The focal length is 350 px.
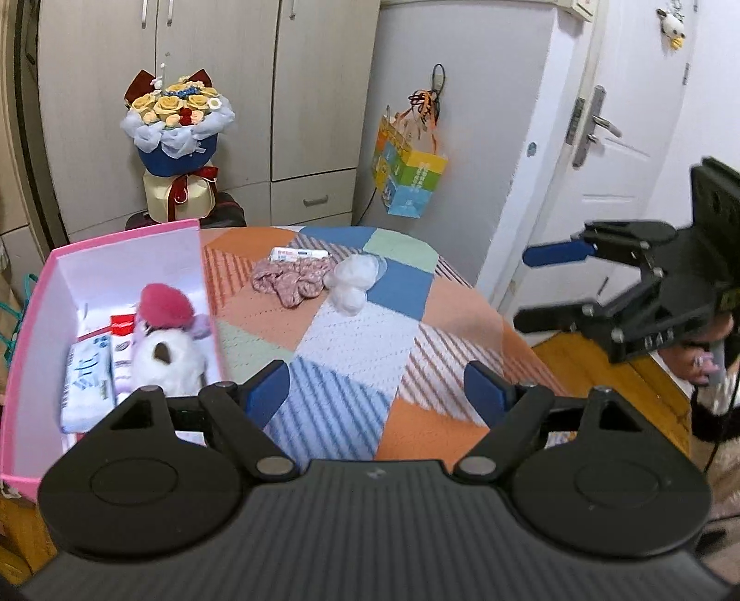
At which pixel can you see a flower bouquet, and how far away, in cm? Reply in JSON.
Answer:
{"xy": [178, 139], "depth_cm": 57.8}

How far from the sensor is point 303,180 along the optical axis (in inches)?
45.49

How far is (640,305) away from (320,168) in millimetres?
1146

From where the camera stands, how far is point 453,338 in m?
0.438

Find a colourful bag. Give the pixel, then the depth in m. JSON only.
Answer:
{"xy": [407, 173], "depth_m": 0.838}

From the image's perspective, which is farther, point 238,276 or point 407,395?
point 238,276

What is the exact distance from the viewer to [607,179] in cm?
85.0

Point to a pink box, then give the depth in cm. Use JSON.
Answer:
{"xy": [124, 238], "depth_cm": 32.3}

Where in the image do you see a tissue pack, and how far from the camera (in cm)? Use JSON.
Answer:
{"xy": [87, 377], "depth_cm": 25.6}

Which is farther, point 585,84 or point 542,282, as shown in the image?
point 542,282

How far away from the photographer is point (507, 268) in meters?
0.909

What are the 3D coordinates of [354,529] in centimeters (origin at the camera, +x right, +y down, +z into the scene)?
(-0.3, 3.9, 4.5)

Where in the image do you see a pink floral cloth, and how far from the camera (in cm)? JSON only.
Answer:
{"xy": [291, 280], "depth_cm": 43.2}

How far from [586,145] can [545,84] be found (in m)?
0.210

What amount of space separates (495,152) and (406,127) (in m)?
0.238

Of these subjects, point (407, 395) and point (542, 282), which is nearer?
point (407, 395)

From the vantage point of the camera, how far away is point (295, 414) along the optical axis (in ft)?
1.050

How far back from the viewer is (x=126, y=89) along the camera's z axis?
24.45 inches

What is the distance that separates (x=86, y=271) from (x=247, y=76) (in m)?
0.765

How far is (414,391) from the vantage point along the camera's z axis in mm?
366

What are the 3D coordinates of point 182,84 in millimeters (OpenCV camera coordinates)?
(-438, -459, 605)

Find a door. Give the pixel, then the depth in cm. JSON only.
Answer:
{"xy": [615, 152], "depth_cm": 78.6}

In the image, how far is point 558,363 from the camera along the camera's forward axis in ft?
4.291
